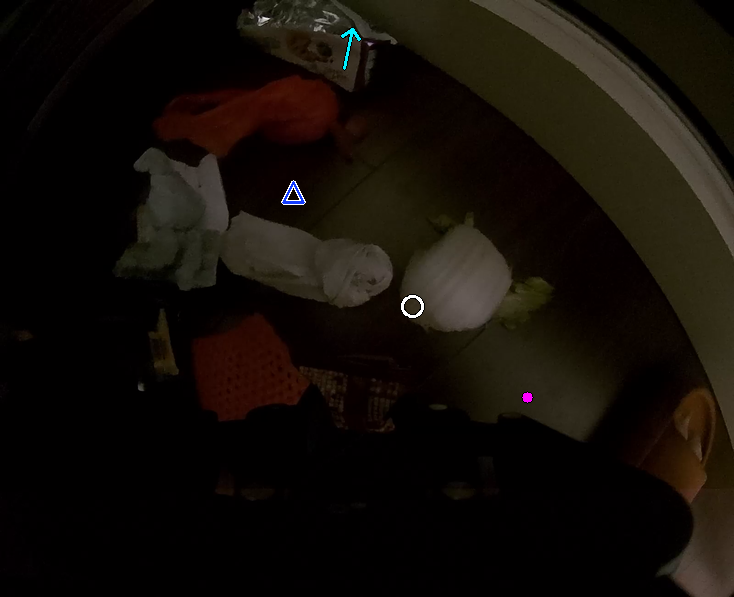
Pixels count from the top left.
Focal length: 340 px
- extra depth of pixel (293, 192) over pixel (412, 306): 3.8 cm
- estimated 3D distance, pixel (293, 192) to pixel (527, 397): 22.9 cm
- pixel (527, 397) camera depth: 22.2 cm
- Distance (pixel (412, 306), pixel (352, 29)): 21.8 cm
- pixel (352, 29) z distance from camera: 19.9 cm
